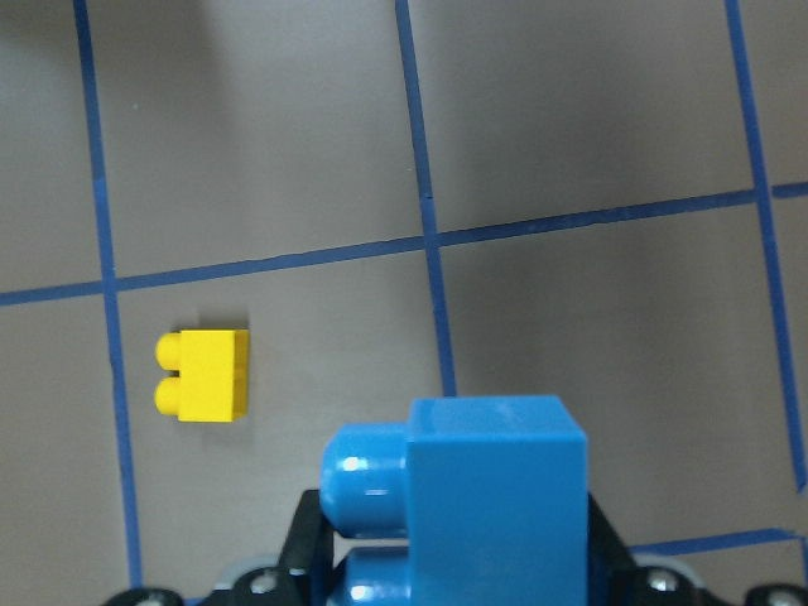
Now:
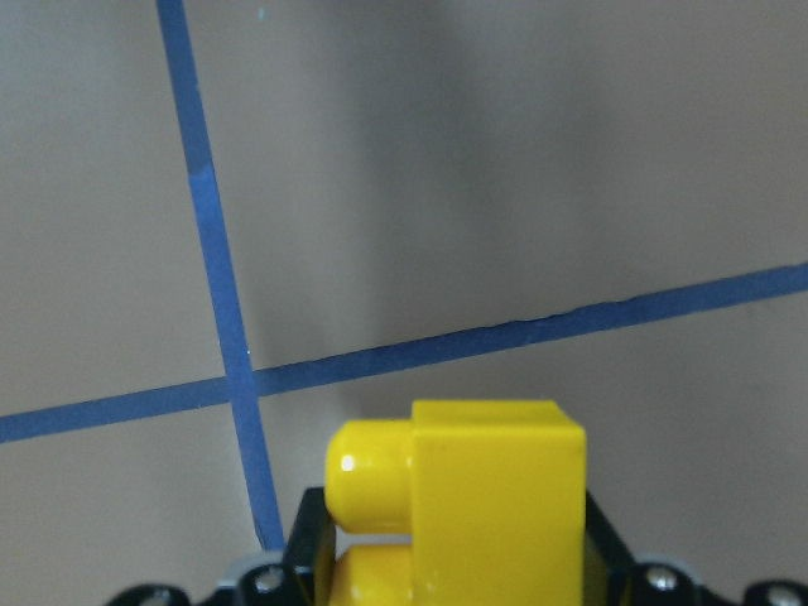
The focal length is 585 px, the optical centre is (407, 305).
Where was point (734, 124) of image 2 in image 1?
[360, 168]
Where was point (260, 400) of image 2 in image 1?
[120, 294]
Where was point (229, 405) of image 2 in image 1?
[99, 296]
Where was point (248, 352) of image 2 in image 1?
[114, 269]
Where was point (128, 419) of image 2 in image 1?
[47, 301]
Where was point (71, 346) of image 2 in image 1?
[21, 261]
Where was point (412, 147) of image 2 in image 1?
[200, 170]
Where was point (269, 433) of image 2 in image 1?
[119, 311]
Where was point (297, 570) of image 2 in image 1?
on the gripper
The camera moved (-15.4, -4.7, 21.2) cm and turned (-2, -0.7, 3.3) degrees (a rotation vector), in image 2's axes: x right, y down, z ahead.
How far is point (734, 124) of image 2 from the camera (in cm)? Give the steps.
Same point in image 1: (360, 168)
Lens distortion: small
Without the rotation = (360, 168) rotated by (2, 0.7, -3.3) degrees = (358, 149)
Disparity in x = 358 - 734 = -376 px
Pixels from centre = 358 - 407 = -49 px
Depth = (focal length × move right - pixels from centre × move ahead) / disparity = (585 × (-15.4) - (-49) × 21.2) / (-376) = (-9009 - (-1038.8)) / (-376) = -7970.2 / (-376) = 21.2 cm
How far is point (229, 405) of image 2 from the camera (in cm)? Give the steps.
Same point in image 1: (99, 296)
Lens distortion: small
Without the rotation = (99, 296) rotated by (2, 0.7, -3.3) degrees = (107, 293)
Disparity in x = 107 - 229 = -122 px
Pixels from centre = 107 - 407 = -300 px
Depth = (focal length × move right - pixels from centre × move ahead) / disparity = (585 × (-15.4) - (-300) × 21.2) / (-122) = (-9009 - (-6360)) / (-122) = -2649 / (-122) = 21.7 cm
